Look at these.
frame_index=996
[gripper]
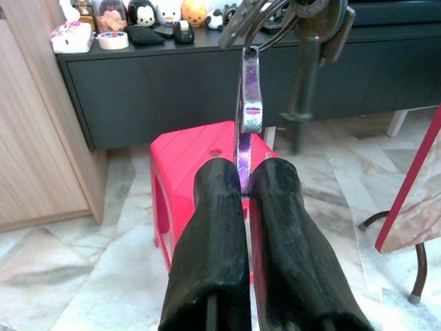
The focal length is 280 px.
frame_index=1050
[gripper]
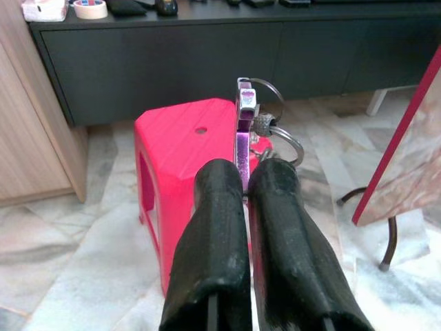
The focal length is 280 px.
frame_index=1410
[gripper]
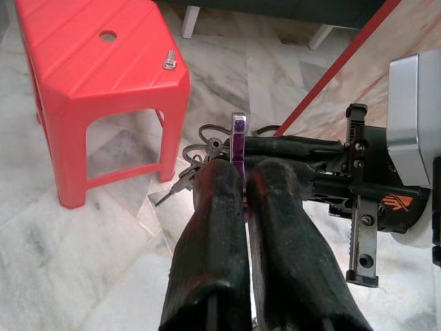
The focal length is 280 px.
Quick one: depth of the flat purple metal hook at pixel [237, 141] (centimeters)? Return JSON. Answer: {"value_cm": 11.5}
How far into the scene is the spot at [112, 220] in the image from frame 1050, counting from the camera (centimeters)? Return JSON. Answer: {"value_cm": 97.3}
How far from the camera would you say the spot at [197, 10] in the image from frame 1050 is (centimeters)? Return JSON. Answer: {"value_cm": 95.6}
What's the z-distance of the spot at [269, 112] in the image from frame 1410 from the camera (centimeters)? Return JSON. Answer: {"value_cm": 120.6}
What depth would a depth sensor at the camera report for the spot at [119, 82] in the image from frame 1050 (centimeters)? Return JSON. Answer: {"value_cm": 93.8}
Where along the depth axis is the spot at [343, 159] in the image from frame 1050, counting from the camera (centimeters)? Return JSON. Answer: {"value_cm": 128.1}
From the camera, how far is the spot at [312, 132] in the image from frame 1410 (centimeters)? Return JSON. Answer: {"value_cm": 68.1}
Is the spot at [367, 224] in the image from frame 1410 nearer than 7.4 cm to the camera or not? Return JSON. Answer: {"value": false}
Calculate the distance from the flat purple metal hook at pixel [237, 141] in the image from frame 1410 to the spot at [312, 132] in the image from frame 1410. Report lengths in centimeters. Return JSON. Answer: {"value_cm": 60.9}
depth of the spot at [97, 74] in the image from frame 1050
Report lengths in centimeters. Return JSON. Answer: {"value_cm": 89.7}
